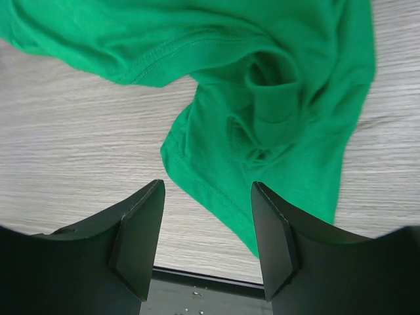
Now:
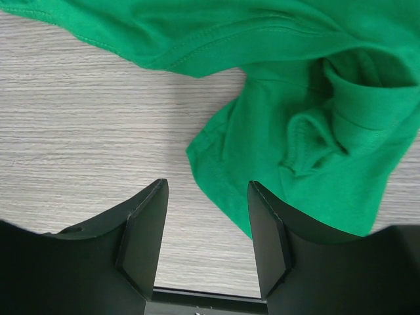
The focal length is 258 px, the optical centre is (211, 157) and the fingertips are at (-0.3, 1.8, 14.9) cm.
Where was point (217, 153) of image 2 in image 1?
[181, 150]
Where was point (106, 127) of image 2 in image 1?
[103, 133]
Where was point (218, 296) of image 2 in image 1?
[210, 278]
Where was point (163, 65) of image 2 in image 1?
[129, 80]
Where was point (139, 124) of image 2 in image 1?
[126, 129]
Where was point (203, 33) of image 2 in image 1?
[153, 51]
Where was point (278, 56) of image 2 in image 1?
[212, 63]
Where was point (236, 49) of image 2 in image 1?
[180, 61]
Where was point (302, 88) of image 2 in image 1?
[242, 88]
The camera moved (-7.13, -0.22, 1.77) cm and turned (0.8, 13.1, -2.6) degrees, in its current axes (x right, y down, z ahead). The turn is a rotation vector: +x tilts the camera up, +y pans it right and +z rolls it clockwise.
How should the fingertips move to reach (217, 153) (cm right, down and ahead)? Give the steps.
Match in image 1: (181, 150)
Lens distortion: small
Without the rotation = (181, 150) rotated by (-0.8, -13.1, 2.6) degrees = (119, 151)
Parallax in x = 119 - 217 = -98 px
Pixels from centre = 119 - 211 = -92 px
Depth = (focal length * move right - pixels from centre * move ahead) / parallax = (258 * (-7.13) - (-92) * 1.77) / (-98) = (-1839.54 - (-162.84)) / (-98) = -1676.7 / (-98) = 17.1 cm
Right of the camera = (x - centre x) * depth / focal length = (217 - 211) * 17.1 / 258 = 0.4 cm
Down from the camera = (y - centre y) * depth / focal length = (153 - 157) * 17.1 / 258 = -0.3 cm
Offset = (right, down, depth) - fingertips = (0.4, -0.3, 17.1) - (-0.3, 1.8, 14.9) = (0.7, -2.1, 2.2) cm
If I closed now, would that point be between the fingertips? no
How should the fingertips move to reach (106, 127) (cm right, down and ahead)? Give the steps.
Match in image 1: (103, 133)
Lens distortion: small
Without the rotation = (103, 133) rotated by (-0.8, -13.1, 2.6) degrees = (26, 127)
Parallax in x = 26 - 106 = -80 px
Pixels from centre = 26 - 211 = -185 px
Depth = (focal length * move right - pixels from centre * move ahead) / parallax = (258 * (-7.13) - (-185) * 1.77) / (-80) = (-1839.54 - (-327.45)) / (-80) = -1512.09 / (-80) = 18.9 cm
Right of the camera = (x - centre x) * depth / focal length = (106 - 211) * 18.9 / 258 = -7.7 cm
Down from the camera = (y - centre y) * depth / focal length = (127 - 157) * 18.9 / 258 = -2.2 cm
Offset = (right, down, depth) - fingertips = (-7.7, -2.2, 18.9) - (-0.3, 1.8, 14.9) = (-7.4, -4.0, 4.0) cm
If I closed now, would that point be between the fingertips? no
